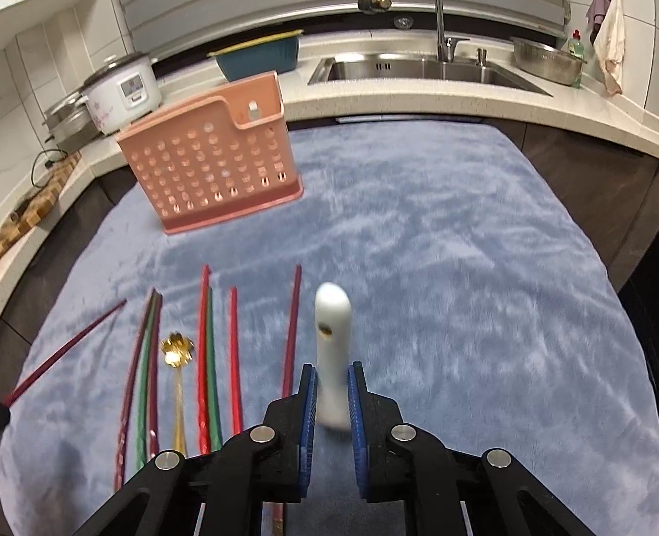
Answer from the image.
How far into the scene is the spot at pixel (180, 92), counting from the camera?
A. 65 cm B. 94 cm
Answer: B
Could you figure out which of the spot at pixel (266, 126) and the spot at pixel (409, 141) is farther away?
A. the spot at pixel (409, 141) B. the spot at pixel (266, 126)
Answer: A
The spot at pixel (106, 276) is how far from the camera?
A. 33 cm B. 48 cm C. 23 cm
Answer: A
